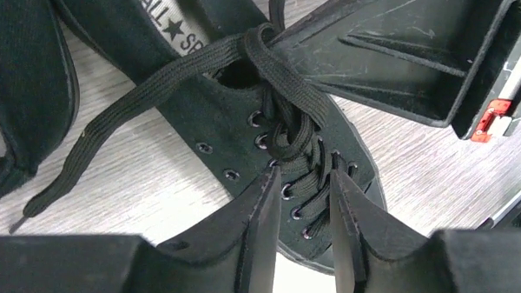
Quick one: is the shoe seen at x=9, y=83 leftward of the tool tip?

Yes

